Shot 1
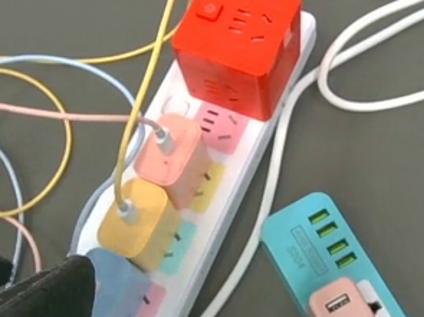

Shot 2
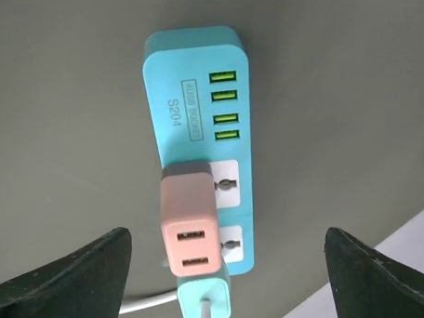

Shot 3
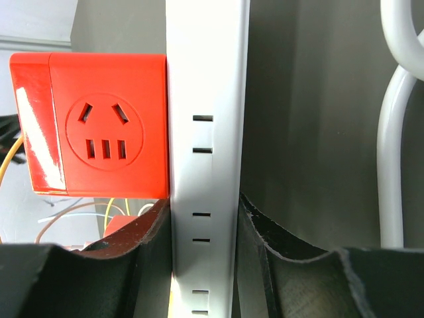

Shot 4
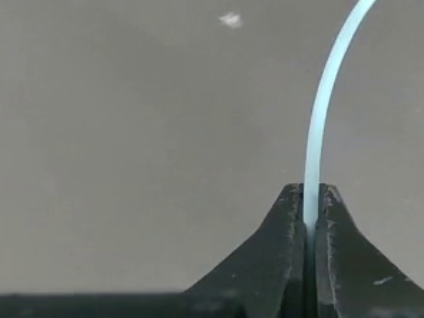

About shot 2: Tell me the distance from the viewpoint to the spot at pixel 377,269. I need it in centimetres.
9.7
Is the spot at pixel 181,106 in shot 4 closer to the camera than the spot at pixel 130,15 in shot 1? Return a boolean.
true
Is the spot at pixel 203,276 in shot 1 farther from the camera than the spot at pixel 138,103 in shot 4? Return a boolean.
true
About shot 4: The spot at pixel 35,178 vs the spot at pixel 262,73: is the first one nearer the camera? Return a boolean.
false
